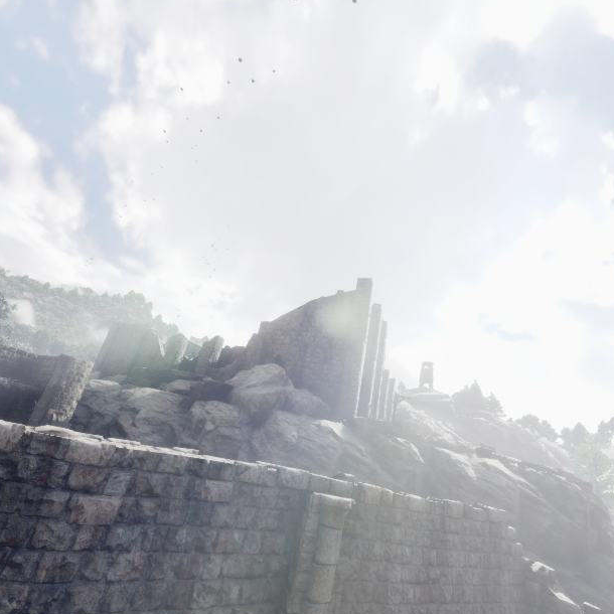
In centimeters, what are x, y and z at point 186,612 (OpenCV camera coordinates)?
(-215, 550, 559)

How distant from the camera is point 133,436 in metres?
18.4

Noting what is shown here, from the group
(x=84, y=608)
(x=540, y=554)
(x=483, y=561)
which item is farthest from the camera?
(x=540, y=554)

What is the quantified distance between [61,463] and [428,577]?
941 cm

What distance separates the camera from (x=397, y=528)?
8.48 m

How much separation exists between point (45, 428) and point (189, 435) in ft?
46.0

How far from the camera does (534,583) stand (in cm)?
1061

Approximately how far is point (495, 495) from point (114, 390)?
26.3 m

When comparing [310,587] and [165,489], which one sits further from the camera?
[310,587]

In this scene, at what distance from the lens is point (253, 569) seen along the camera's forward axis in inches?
250

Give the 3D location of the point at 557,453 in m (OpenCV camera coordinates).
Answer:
(52.21, 31.07, 66.97)

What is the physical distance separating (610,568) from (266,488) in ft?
82.0

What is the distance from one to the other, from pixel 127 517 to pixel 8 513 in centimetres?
166

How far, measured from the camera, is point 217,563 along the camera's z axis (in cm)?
604

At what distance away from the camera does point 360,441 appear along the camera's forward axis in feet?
64.0

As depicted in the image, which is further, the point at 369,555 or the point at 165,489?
the point at 369,555

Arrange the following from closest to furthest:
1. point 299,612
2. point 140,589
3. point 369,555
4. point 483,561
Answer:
point 140,589 < point 299,612 < point 369,555 < point 483,561

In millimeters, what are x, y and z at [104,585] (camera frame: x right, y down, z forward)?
(-3297, 4559, 5086)

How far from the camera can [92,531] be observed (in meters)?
5.17

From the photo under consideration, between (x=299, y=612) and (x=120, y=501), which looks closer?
(x=120, y=501)

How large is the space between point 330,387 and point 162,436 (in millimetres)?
12850

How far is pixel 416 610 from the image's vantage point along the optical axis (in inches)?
321

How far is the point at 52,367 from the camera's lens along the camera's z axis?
19.7 m
